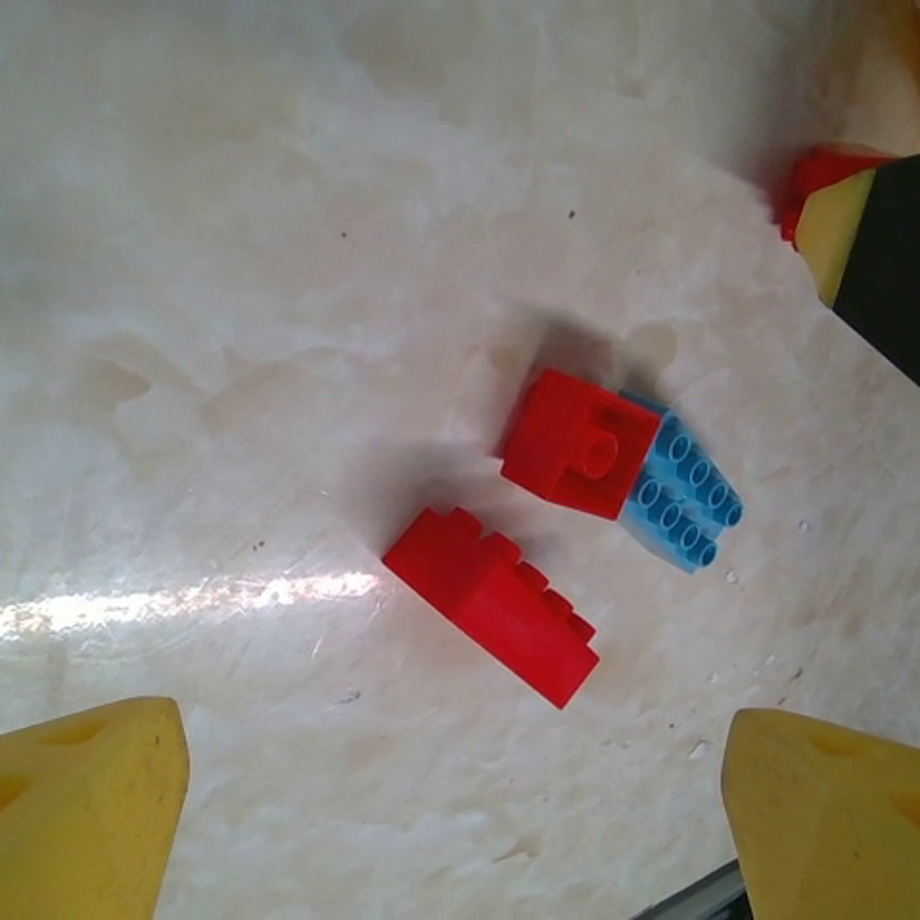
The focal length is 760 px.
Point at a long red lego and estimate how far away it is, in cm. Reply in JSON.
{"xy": [493, 604], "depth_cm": 18.3}
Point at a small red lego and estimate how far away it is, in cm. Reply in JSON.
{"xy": [579, 441], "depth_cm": 19.3}
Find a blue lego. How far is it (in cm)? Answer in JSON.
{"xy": [685, 495], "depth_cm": 23.7}
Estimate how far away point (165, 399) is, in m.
0.151
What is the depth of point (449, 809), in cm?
25.6
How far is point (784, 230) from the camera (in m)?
0.249
